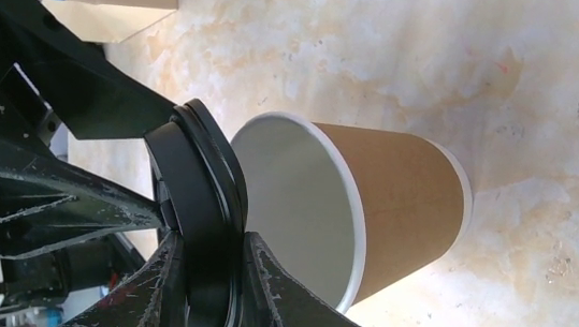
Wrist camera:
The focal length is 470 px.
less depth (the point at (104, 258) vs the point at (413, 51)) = point at (413, 51)
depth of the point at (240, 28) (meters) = 0.350
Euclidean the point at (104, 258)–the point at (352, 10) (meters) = 0.459
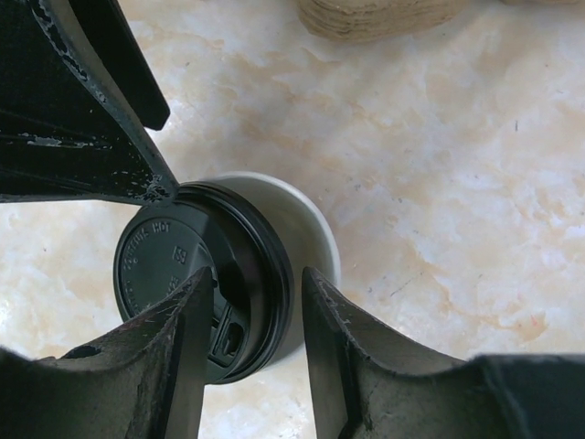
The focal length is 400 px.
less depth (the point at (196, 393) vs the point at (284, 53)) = point at (196, 393)
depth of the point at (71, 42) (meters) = 0.090
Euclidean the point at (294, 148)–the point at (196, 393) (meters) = 0.190
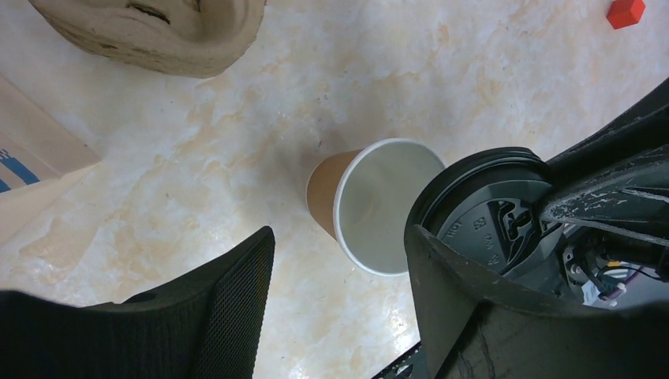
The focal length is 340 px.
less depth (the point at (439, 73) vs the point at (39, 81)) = point at (39, 81)
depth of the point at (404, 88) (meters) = 0.313
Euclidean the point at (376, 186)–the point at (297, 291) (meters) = 0.112
